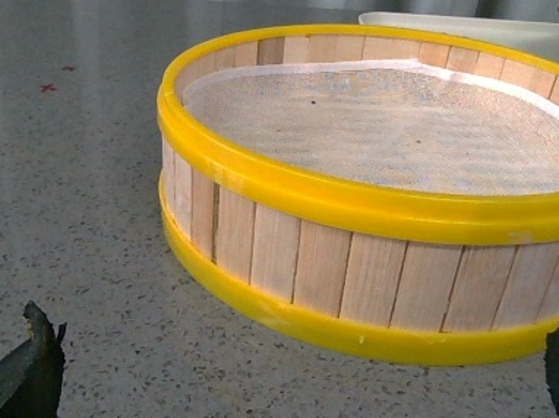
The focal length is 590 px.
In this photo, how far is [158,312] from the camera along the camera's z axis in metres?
0.225

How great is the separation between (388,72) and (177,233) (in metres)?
0.193

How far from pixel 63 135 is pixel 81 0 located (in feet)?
1.326

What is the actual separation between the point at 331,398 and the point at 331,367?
0.014 m

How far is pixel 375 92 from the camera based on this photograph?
0.367 m

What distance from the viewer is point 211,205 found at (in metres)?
0.216

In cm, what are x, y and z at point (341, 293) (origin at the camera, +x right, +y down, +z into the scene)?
(2.1, 2.9, 20.2)

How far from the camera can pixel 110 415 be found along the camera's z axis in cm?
18.0

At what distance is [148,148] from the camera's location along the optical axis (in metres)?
0.351

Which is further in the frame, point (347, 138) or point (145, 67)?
point (145, 67)

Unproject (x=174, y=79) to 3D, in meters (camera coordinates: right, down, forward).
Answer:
(-0.047, -0.058, 0.264)

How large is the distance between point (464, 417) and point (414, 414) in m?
0.016

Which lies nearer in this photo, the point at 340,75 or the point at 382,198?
the point at 382,198

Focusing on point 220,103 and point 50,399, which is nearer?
point 50,399

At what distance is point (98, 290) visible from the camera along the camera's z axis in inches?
9.18

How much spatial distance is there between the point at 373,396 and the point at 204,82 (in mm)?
187

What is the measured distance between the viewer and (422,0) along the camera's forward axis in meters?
0.731

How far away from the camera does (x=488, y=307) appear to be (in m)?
0.201

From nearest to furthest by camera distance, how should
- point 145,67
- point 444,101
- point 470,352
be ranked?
point 470,352 → point 444,101 → point 145,67

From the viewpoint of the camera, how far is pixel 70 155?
333 millimetres

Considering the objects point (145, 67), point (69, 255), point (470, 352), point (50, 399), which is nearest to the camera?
point (50, 399)

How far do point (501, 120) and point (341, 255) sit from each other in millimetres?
190

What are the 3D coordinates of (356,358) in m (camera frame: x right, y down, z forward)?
(0.028, 0.054, 0.212)
